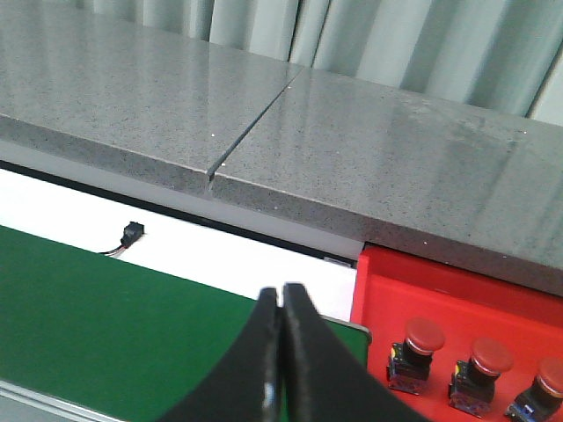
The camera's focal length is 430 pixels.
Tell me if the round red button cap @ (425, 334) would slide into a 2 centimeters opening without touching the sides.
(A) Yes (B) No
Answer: B
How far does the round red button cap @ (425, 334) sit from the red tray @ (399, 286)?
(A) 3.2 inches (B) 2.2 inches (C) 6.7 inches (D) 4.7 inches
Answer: C
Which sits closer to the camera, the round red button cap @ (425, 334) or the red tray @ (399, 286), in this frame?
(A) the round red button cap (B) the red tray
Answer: A
